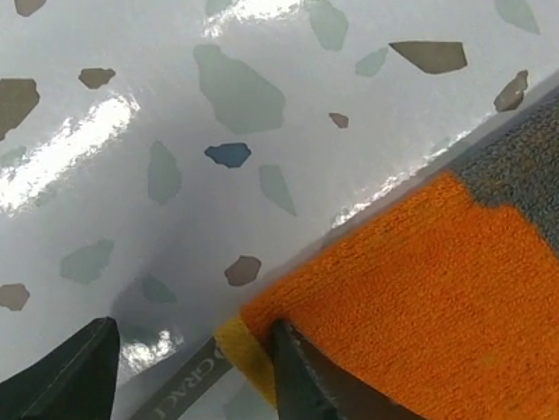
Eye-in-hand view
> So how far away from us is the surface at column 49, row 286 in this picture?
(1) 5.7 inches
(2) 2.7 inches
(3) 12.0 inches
(1) 5.7 inches
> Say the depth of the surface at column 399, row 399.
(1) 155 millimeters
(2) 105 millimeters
(1) 155 millimeters
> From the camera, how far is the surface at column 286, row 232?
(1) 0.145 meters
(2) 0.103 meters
(1) 0.145 meters
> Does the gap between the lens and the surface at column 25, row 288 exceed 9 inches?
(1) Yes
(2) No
(2) No
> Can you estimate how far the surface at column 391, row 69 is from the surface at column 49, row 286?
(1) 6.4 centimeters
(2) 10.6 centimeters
(2) 10.6 centimeters
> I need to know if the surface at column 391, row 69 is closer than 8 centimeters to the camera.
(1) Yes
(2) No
(2) No
